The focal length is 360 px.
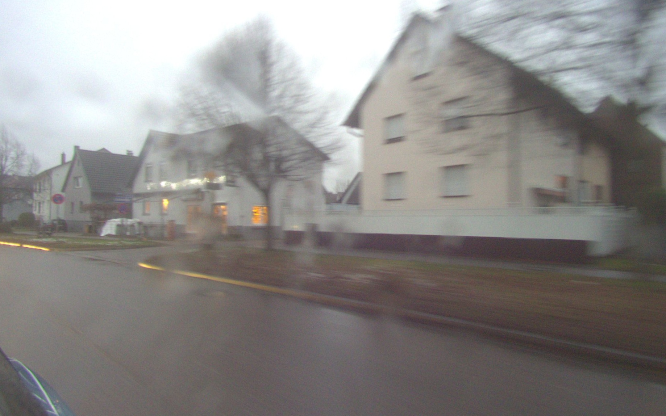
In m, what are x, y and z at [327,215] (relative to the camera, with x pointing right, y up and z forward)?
(-0.26, -0.35, 17.33)

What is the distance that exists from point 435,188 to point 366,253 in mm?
6592

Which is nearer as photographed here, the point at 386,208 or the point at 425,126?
the point at 386,208

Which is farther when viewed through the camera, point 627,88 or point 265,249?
point 265,249

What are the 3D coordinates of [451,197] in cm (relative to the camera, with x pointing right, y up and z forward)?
(509, 42, 1557)

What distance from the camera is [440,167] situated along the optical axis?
15984 millimetres

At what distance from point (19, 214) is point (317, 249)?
185ft

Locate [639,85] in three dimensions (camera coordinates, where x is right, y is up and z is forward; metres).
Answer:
(5.80, 2.26, 6.93)

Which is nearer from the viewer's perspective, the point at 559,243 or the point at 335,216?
the point at 559,243

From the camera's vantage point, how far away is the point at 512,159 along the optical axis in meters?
14.1

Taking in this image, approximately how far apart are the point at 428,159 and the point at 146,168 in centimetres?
2599

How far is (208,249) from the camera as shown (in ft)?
39.5

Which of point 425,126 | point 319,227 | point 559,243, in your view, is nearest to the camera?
point 559,243

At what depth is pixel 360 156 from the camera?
19371 millimetres

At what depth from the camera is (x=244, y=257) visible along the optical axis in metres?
10.2

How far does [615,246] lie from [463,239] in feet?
15.8

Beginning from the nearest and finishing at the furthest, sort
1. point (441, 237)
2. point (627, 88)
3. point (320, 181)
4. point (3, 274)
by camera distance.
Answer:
point (627, 88) < point (3, 274) < point (441, 237) < point (320, 181)

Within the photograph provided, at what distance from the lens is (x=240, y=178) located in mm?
24644

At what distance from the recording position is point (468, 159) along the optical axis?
15.1m

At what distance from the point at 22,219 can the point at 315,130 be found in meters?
54.3

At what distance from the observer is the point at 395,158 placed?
17.7 meters

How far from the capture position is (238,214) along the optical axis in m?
24.8

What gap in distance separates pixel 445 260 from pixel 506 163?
688 centimetres
